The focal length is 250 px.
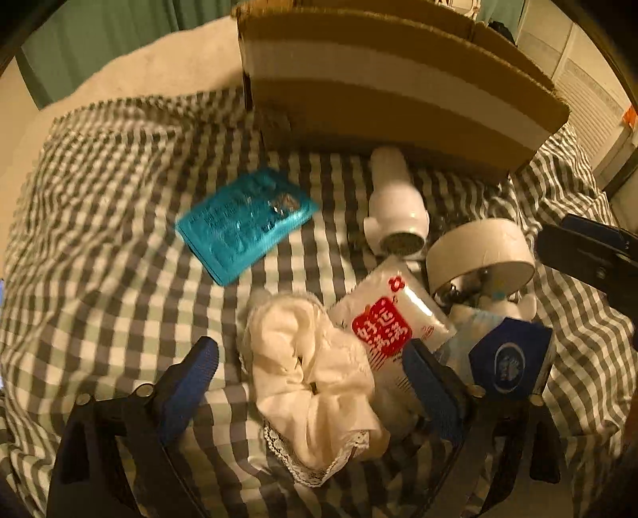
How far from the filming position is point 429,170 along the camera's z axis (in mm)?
196

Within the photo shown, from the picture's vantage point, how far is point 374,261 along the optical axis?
17.2cm

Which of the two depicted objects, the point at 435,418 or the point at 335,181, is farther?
the point at 335,181

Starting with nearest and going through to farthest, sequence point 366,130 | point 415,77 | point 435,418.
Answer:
point 435,418 → point 415,77 → point 366,130

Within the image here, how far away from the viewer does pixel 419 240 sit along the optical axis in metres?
0.15

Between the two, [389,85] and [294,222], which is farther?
[294,222]

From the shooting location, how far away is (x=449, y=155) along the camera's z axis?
0.17m

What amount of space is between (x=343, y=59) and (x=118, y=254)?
0.18 m

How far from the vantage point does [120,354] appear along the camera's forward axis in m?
0.09

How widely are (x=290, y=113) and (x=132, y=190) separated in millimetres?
152

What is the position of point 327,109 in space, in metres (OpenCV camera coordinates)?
(0.008, -0.110, 0.145)

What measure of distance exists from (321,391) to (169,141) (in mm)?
264

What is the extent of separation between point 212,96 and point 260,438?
339 mm

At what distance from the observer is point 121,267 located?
0.351ft

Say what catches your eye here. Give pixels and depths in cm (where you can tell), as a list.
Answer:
- red label (389, 319)
- teal packet (247, 223): 17.1 cm
- blue tissue pack (510, 359)
- checked cloth (120, 279): 10.5 cm
- white lace scrunchie (315, 375)
- white bottle (395, 203): 15.0 cm

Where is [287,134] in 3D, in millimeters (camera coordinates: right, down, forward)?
(-22, -105, 173)

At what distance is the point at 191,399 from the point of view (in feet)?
0.24

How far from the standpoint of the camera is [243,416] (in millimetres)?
108
